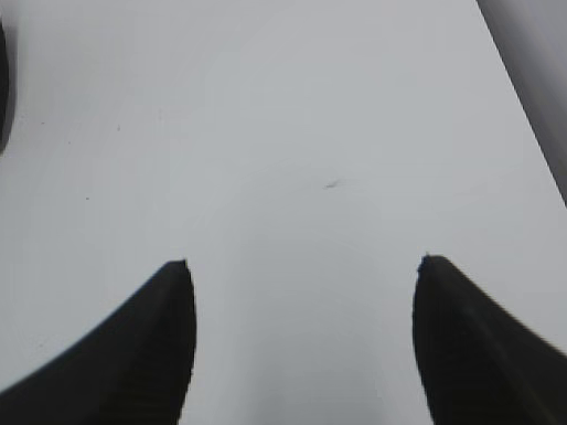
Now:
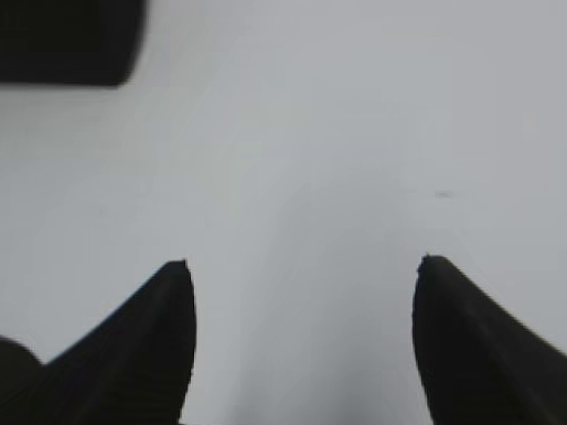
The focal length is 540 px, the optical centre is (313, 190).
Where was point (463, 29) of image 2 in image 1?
[327, 40]
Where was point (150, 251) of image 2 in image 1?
[53, 311]
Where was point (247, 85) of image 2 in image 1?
[128, 131]
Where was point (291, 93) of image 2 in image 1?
[174, 129]
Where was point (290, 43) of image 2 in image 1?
[165, 84]
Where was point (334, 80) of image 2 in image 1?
[214, 108]
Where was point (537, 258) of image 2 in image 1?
[432, 229]
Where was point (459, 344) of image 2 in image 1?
on the gripper
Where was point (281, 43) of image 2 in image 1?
[156, 85]
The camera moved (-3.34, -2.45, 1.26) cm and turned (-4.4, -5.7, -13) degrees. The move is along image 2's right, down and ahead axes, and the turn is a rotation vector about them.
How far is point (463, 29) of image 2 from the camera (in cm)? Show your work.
Match in image 1: (327, 40)
Lens distortion: small
Corrected for the turn = (327, 40) rotated by (4.4, 5.7, 13) degrees = (421, 6)
Disparity in x = 421 - 463 = -42 px
Pixels from centre = 421 - 313 = 108 px
Depth = (focal length × move right - pixels from centre × move ahead) / disparity = (540 × (-3.34) - 108 × 1.26) / (-42) = (-1803.6 - 136.08) / (-42) = -1939.68 / (-42) = 46.2 cm
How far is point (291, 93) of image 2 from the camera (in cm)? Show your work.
Match in image 1: (174, 129)
Lens distortion: small
Corrected for the turn = (174, 129) rotated by (4.4, 5.7, 13) degrees = (250, 65)
Disparity in x = 250 - 291 = -41 px
Pixels from centre = 250 - 313 = -63 px
Depth = (focal length × move right - pixels from centre × move ahead) / disparity = (540 × (-3.34) - (-63) × 1.26) / (-41) = (-1803.6 - (-79.38)) / (-41) = -1724.22 / (-41) = 42.1 cm
